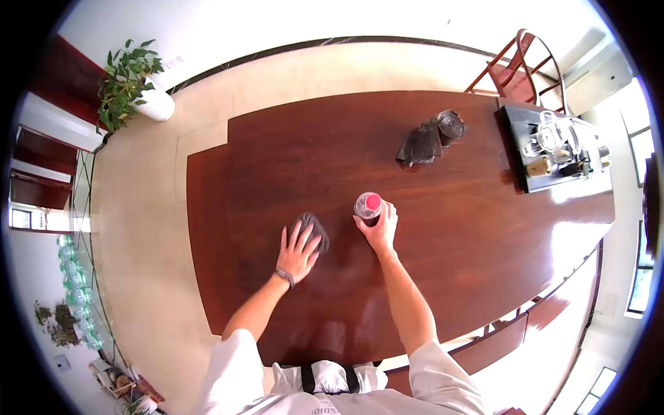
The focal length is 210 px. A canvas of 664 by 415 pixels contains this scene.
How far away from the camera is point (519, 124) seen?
0.564 metres

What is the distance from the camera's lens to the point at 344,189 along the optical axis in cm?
61.1

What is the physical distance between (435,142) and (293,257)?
0.482 m

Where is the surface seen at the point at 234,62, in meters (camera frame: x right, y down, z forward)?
(-0.898, -1.298, 1.446)

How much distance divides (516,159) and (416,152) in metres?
0.496

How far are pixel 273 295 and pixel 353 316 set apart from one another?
43.2 cm

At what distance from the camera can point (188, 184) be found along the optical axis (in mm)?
882

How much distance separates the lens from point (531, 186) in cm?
54.2

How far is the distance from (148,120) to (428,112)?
2.413 meters

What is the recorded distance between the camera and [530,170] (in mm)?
542

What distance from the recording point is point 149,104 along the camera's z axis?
1190 mm

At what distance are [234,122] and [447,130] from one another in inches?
25.83

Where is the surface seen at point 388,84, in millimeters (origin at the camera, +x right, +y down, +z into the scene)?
(422, -944, 1421)

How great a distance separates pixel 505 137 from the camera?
24.15 inches

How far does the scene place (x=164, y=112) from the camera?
53.44 inches

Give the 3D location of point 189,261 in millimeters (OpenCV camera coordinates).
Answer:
(-1311, 502, 1560)

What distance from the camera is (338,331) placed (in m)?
0.693
